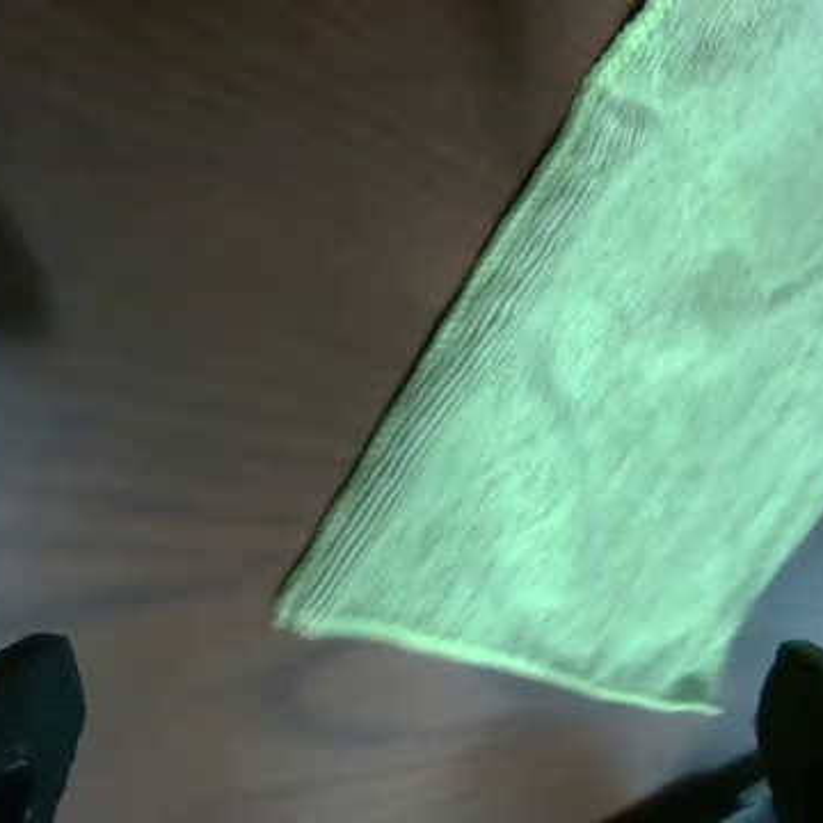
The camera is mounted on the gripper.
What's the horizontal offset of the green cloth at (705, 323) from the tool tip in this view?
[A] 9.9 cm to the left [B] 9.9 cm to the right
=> [B] 9.9 cm to the right
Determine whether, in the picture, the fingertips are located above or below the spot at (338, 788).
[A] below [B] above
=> [B] above
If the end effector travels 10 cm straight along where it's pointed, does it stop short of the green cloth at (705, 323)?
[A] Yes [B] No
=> [A] Yes
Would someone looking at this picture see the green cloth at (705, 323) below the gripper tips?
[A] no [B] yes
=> [A] no
